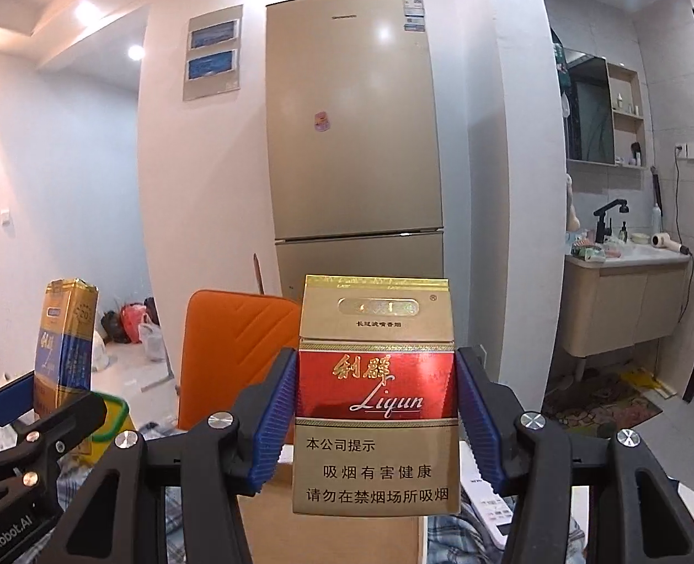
| the spot at pixel column 193, row 121 z distance from camera | 4.6 ft |
| spatial distance the spot at pixel column 130, row 147 to the spot at pixel column 287, row 1 | 9.2 ft |
| sensor-to-spot at pixel column 513, row 20 distance | 2.7 ft |
| the spot at pixel column 133, row 165 distance from viewpoint | 9.2 ft |
| depth to the spot at pixel column 185, row 401 | 2.4 ft |
